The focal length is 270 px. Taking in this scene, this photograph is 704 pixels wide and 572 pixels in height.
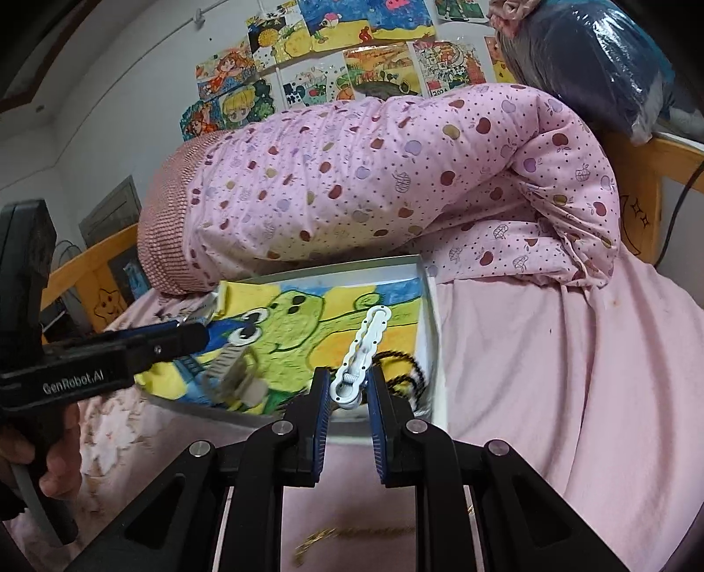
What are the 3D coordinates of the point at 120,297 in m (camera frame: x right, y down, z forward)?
(-0.594, -0.025, 0.526)

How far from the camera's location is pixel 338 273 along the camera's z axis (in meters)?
0.396

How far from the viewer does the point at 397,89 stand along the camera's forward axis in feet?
2.530

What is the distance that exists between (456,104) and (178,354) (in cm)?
36.0

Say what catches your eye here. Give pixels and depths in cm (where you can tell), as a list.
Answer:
- gold chain (352, 534)
- white wavy hair clip (364, 347): 13.3 cm

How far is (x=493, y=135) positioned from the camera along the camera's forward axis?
221 millimetres

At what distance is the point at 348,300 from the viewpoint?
366 mm

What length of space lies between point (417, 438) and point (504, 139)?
1.018ft

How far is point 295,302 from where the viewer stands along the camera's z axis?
0.396 m

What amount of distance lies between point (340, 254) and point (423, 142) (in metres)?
0.203

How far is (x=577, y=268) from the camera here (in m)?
0.230

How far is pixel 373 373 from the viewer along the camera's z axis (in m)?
0.115

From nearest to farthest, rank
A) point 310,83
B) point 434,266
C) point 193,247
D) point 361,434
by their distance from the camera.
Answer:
1. point 361,434
2. point 434,266
3. point 193,247
4. point 310,83

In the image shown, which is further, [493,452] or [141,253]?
[141,253]

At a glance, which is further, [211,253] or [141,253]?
[141,253]

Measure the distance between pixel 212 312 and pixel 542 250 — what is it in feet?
1.626

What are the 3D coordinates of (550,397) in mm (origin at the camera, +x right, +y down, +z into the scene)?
(157, 71, 157)

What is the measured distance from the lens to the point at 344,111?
37.1 cm
